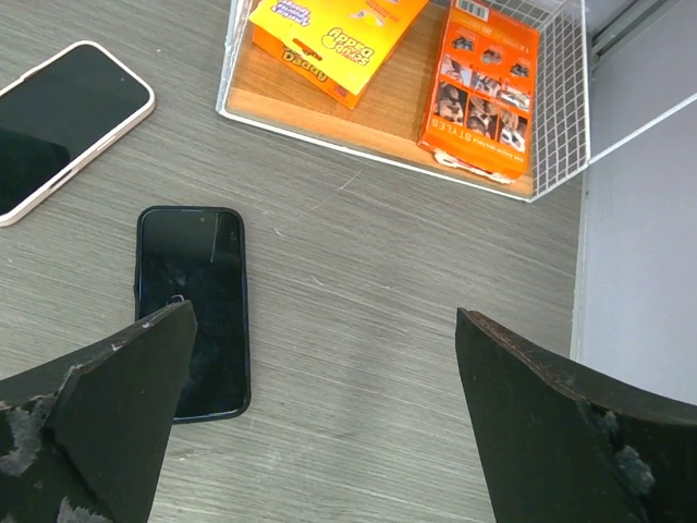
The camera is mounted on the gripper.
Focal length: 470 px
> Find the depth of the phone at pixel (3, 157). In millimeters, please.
About 321 mm.
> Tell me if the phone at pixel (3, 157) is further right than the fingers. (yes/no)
no
